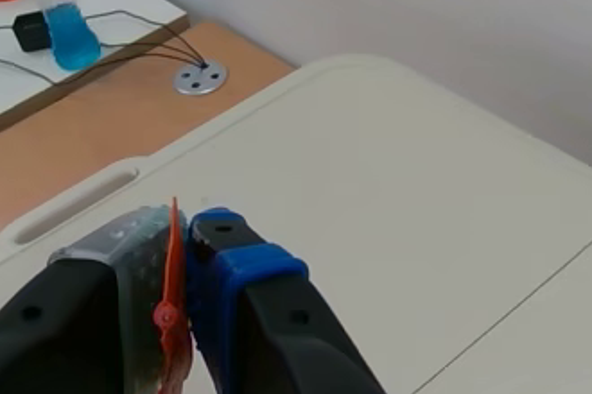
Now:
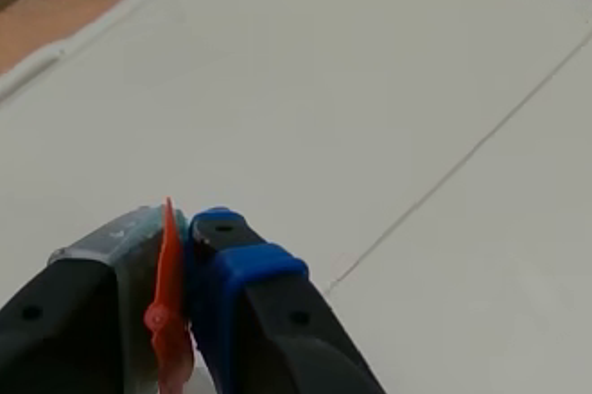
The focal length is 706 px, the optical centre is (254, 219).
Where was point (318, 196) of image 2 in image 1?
[362, 341]
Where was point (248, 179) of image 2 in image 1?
hidden
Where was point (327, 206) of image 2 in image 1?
[370, 352]
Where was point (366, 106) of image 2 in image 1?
[411, 261]
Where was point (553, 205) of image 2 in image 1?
[571, 378]
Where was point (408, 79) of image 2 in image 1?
[450, 240]
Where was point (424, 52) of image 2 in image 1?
[466, 217]
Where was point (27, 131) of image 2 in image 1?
hidden
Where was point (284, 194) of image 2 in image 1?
hidden
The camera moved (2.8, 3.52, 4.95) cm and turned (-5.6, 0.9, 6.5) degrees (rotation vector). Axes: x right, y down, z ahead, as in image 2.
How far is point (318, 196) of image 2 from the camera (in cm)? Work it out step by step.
Same point in image 1: (362, 341)
Lens distortion: small
Corrected for the turn = (362, 341) rotated by (5.6, -0.9, -6.5) degrees = (359, 259)
Disparity in y = 259 - 196 = 63 px
Pixels from centre = 259 - 219 = 40 px
Depth = (focal length * move down - pixels from centre * move ahead) / disparity = (706 * 3.52 - 40 * 4.95) / 63 = (2485.12 - 198) / 63 = 2287.12 / 63 = 36.3 cm
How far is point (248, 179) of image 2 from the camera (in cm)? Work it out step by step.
Same point in image 1: hidden, so can't triangulate
Depth by eye: about 37.5 cm
